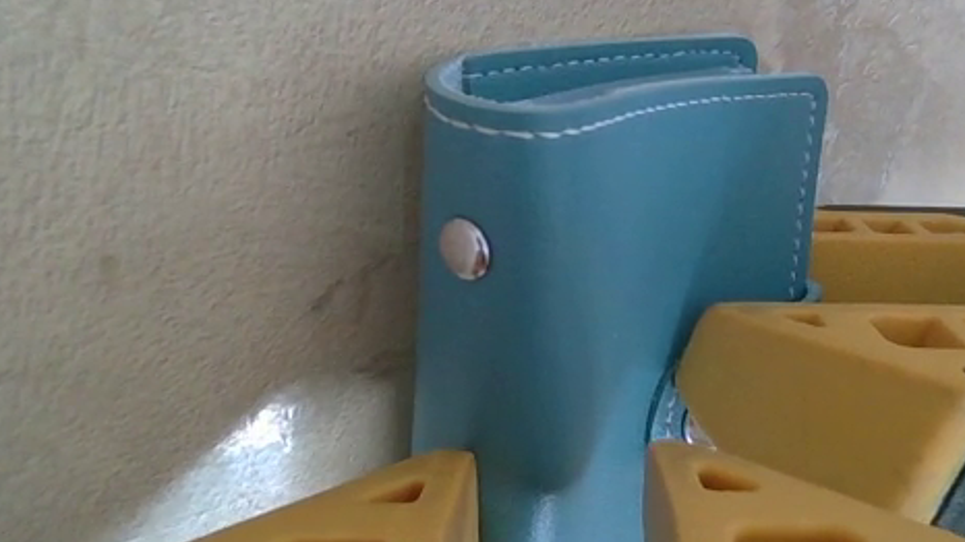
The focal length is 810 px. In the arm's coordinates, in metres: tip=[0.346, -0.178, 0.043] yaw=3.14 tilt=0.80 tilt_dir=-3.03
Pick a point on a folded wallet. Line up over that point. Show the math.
Folded wallet: pixel (609, 243)
Spot straight below the gripper: (550, 475)
Gap right in the picture ≈ 0.009 m
Gap up in the picture ≈ 0.027 m
Picture right, in the arm's axes = (cos(yaw), sin(yaw)) = (cos(3.14), sin(3.14)) = (-1.000, 0.002)
Picture up, in the arm's axes = (-sin(yaw), cos(yaw)) = (-0.002, -1.000)
Move = gap right · picture right + gap up · picture up = 0.009 · (-1.000, 0.002) + 0.027 · (-0.002, -1.000) = (-0.009, -0.027) m
Goal = tip + move = (0.346, -0.178) + (-0.009, -0.027) = (0.337, -0.205) m
Distance to move = √((-0.009)² + (-0.027)²) = 0.028 m
Lined up before moving (within 0.02 m)? 0.028 ≥ 0.02, so no
